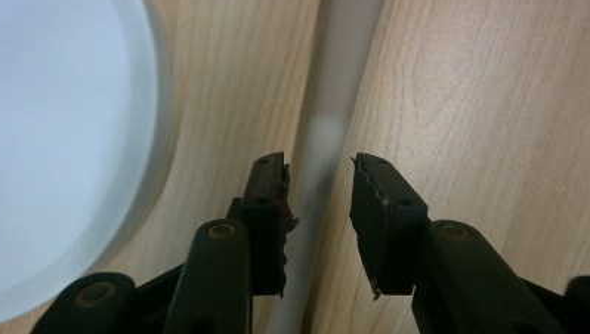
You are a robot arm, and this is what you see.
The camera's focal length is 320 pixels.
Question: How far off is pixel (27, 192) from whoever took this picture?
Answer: From the lens, pixel (27, 192) is about 5.4 inches away.

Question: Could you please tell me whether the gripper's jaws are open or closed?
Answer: The gripper's jaws are open.

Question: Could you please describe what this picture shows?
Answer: A dark two-fingered gripper is held over a pale strip running across a light wood-grain surface, with part of a round white object at the left.

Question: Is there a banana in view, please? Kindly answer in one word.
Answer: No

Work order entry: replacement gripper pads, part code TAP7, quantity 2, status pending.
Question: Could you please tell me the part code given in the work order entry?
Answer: TAP7

